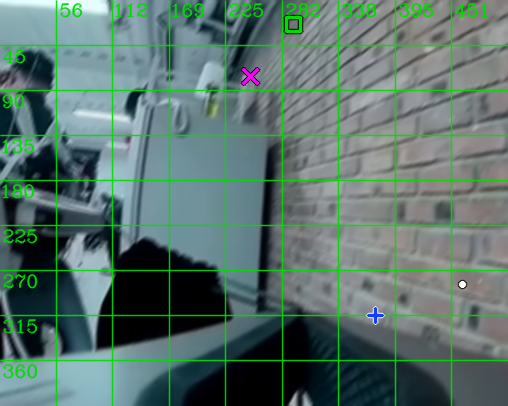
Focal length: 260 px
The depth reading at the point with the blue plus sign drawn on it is 52.1 cm.
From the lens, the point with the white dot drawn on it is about 33.2 cm away.
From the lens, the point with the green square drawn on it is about 110.3 cm away.
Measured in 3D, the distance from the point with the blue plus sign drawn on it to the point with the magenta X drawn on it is 179.9 cm.
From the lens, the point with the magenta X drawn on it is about 182.1 cm away.
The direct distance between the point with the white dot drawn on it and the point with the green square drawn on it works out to 128.8 cm.
